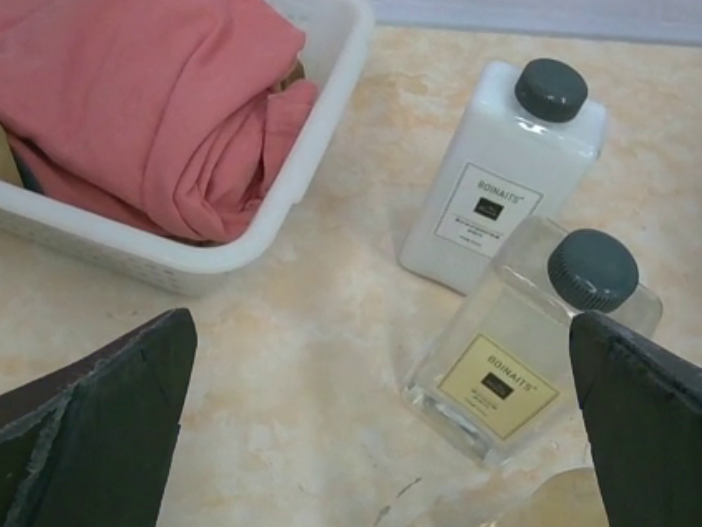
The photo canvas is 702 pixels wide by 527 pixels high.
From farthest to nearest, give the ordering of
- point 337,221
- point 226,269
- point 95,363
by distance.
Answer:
point 337,221
point 226,269
point 95,363

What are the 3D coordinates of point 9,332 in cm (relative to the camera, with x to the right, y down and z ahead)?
(-19.9, 4.0, 38.5)

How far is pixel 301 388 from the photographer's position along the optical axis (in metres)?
0.40

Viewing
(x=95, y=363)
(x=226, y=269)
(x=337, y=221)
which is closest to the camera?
(x=95, y=363)

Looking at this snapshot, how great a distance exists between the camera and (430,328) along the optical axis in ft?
1.44

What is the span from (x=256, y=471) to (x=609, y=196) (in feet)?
1.20

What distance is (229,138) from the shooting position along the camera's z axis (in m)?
0.37

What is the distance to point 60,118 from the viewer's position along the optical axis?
0.35 m

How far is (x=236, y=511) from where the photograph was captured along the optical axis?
1.166 ft

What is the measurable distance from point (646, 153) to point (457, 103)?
183 mm

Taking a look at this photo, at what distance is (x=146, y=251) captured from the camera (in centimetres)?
31.3

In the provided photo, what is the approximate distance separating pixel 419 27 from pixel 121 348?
1.860 ft

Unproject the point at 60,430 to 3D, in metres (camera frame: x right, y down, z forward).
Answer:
(-0.040, 0.023, 0.092)

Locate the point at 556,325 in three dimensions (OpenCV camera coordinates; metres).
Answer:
(0.088, 0.026, 0.273)

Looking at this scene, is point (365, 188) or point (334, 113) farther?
point (365, 188)

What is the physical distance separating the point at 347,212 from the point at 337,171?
0.131 feet

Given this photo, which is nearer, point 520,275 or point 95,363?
point 95,363

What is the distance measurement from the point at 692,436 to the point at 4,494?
90mm

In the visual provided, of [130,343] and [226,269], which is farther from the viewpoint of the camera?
[226,269]

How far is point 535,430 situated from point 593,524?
3.97 inches

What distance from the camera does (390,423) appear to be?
0.40 metres

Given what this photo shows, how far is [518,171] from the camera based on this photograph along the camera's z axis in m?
0.35

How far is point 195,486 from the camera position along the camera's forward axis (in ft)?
1.18
